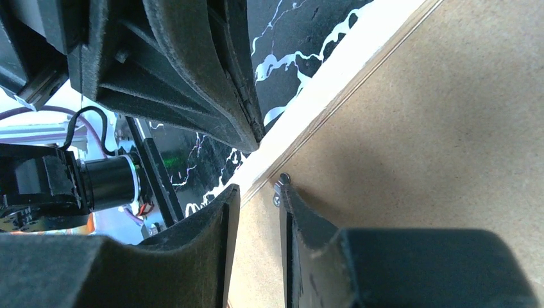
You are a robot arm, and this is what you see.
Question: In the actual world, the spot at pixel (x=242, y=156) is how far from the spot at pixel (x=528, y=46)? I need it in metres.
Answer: The distance separating the spot at pixel (x=242, y=156) and the spot at pixel (x=528, y=46) is roughly 0.155 m.

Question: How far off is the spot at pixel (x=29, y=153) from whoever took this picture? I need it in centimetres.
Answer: The spot at pixel (x=29, y=153) lies at roughly 27.0 cm from the camera.

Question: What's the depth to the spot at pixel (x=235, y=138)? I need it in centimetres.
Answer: In camera coordinates, the spot at pixel (x=235, y=138) has a depth of 14.2 cm.

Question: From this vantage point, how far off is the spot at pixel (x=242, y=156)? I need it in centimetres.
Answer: The depth of the spot at pixel (x=242, y=156) is 19.8 cm.

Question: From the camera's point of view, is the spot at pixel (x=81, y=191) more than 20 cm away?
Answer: yes

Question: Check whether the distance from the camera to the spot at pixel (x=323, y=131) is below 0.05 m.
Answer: no

